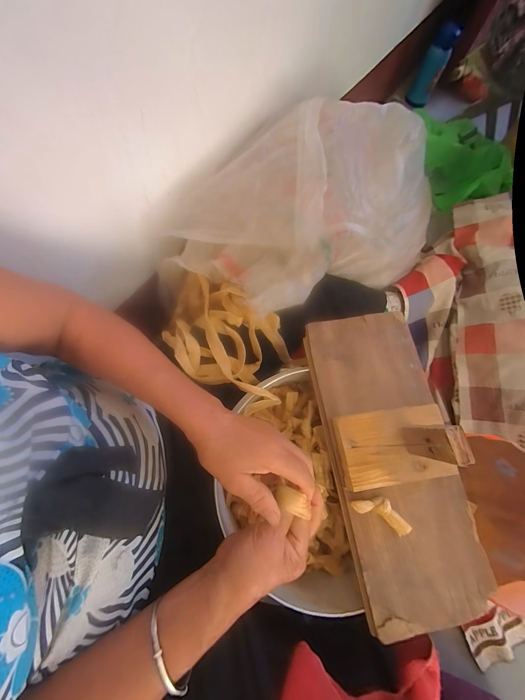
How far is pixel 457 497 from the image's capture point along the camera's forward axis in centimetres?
33.8

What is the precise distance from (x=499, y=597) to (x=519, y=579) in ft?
0.190

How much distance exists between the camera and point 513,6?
639mm

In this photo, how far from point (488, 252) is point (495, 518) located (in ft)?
1.937

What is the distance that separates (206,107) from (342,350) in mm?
450

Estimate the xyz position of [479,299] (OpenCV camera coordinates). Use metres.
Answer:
(0.522, -0.122, 0.645)

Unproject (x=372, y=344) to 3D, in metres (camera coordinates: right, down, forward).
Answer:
(0.166, -0.008, 0.404)

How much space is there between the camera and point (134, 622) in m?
0.247

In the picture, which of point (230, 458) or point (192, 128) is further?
point (192, 128)

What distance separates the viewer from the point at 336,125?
440 millimetres

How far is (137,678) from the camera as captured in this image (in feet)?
0.727

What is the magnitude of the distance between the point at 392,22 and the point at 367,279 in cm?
77.2

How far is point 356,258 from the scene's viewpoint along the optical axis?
21.16 inches

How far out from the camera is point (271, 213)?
0.427 metres

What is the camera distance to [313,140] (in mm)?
421

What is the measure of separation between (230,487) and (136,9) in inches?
19.36

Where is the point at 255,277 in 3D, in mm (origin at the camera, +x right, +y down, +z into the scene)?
(-11, -116, 432)

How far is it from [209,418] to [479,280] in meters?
0.744

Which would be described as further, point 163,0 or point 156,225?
point 156,225

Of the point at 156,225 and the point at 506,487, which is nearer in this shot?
the point at 156,225

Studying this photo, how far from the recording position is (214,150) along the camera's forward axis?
1.563ft

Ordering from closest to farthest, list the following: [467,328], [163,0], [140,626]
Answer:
[140,626]
[163,0]
[467,328]

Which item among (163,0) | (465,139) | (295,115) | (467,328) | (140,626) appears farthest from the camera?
(465,139)
